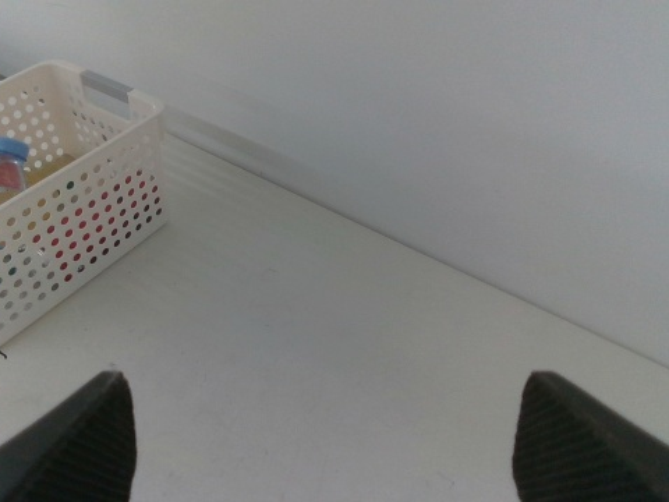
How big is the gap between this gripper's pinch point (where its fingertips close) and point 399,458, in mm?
415

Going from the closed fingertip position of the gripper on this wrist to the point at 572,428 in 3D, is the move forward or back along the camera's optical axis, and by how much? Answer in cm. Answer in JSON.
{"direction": "back", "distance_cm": 1.9}

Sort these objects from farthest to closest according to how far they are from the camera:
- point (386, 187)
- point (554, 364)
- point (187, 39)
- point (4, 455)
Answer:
point (187, 39) > point (386, 187) > point (554, 364) > point (4, 455)

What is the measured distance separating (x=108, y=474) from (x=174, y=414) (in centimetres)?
44.4

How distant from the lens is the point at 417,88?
0.57m

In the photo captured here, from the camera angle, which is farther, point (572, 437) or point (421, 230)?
point (421, 230)

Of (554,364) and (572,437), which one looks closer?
(572,437)

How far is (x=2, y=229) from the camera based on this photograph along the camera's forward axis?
494 mm

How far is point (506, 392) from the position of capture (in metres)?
0.56

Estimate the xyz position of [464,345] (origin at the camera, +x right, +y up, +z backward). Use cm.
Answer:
(12.1, -8.8, -60.0)

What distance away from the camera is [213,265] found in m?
0.66

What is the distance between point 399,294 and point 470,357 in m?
0.10

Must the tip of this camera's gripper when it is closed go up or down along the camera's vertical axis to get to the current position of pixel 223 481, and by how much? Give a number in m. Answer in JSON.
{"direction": "down", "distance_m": 0.146}

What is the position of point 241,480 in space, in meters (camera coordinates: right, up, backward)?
(-0.072, -0.178, -0.484)

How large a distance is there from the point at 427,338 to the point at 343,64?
0.891 ft

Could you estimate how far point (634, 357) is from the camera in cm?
60.1

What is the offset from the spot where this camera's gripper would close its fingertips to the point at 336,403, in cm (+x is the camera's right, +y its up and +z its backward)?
(0.4, -9.8, -42.3)

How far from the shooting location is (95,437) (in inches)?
3.78

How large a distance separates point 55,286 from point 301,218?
0.28 meters

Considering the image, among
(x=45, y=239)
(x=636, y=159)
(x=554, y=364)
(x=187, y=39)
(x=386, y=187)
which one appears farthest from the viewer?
(x=187, y=39)

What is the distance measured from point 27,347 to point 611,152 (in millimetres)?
527

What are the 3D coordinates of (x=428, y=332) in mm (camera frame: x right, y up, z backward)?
(89, -78, -608)

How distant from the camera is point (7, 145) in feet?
1.94

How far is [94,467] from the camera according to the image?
9.6 cm

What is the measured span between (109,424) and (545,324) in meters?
0.58

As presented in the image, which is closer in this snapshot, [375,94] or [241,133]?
[375,94]

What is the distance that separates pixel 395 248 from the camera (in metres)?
0.69
